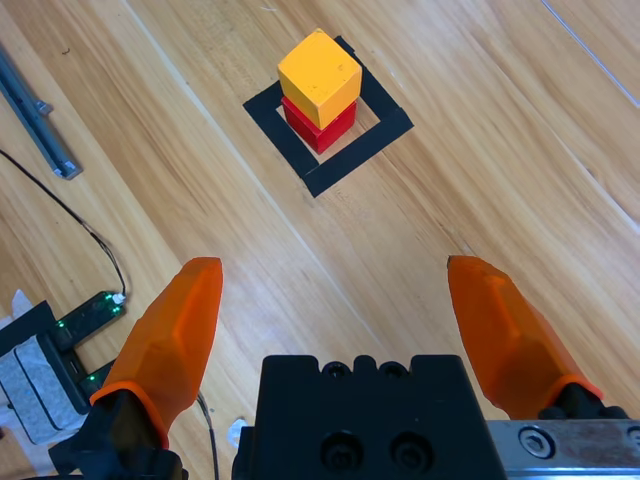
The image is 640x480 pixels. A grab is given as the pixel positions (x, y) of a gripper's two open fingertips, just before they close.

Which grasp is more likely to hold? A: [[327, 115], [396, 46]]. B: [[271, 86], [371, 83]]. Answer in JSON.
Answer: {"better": "B", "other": "finger_hits_object"}

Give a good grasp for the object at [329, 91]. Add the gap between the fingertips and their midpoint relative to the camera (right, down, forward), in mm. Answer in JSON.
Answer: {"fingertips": [[284, 50], [352, 135]], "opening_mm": 81, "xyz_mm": [-1, -111, 278]}

